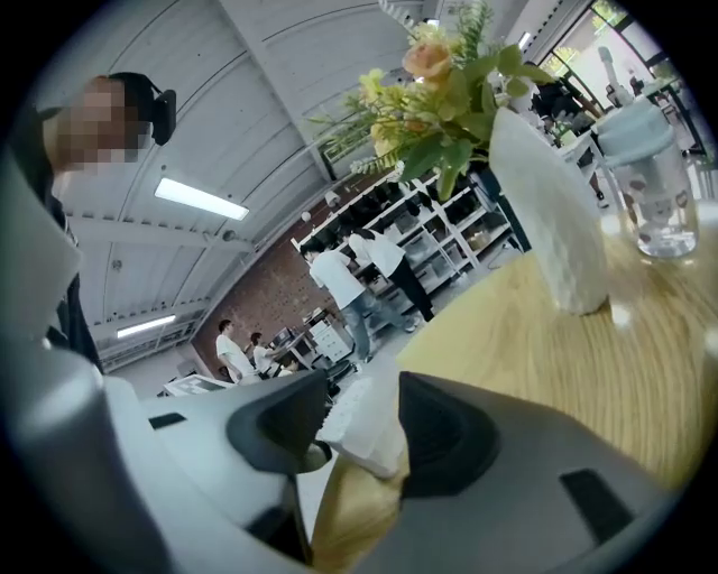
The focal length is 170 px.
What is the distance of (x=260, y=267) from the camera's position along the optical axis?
3.275 m

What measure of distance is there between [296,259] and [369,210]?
5.746ft

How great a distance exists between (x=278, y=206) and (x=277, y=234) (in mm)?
549

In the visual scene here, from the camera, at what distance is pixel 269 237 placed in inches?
122.01

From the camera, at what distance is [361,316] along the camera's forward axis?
83.17 inches

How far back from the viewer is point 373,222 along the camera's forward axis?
229.9 centimetres

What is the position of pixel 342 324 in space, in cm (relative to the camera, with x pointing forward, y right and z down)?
(331.1, -38.2, 71.1)

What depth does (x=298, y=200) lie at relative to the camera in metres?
3.015

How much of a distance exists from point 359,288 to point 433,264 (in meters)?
1.192

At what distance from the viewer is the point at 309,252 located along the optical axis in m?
2.248

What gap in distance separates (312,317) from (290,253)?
1.390m

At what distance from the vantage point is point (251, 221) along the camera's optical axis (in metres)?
2.657

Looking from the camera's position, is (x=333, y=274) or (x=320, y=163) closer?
(x=333, y=274)

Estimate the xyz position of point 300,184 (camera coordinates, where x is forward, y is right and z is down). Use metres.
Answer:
(2.686, -1.124, -1.906)

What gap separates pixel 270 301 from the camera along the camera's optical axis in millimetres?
3352

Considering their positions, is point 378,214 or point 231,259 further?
point 231,259

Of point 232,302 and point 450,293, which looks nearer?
point 450,293

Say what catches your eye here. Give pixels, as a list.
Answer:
- clear glass jar [655, 195]
